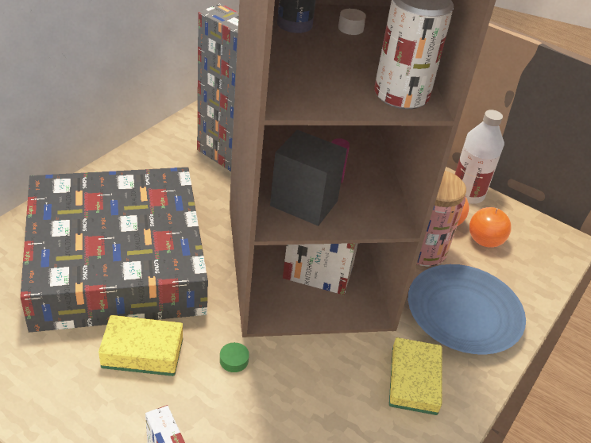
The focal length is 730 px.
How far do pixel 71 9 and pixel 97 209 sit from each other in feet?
1.006

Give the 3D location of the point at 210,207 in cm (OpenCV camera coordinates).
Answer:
(-14.6, -2.4, 124.3)

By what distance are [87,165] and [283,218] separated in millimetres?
500

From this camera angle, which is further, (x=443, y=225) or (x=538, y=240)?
(x=538, y=240)

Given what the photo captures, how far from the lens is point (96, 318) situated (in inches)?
40.24

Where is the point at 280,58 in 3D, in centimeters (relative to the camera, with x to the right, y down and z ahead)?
(-1.9, -20.1, 89.4)

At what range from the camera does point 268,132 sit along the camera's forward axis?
109.3cm

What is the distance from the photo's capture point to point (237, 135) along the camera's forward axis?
1057 millimetres

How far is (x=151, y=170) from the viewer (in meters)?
1.183

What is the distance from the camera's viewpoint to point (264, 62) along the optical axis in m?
0.744

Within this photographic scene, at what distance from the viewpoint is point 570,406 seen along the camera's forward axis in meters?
2.162

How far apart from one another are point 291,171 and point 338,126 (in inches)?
9.23

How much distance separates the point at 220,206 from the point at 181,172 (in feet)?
0.327

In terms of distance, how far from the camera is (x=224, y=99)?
4.048 feet

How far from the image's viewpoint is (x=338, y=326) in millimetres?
1068

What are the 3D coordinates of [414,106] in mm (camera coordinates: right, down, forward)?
(136, -131, 832)

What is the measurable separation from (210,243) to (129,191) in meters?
0.153

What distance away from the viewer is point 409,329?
3.559ft

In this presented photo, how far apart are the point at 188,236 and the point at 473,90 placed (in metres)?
0.592
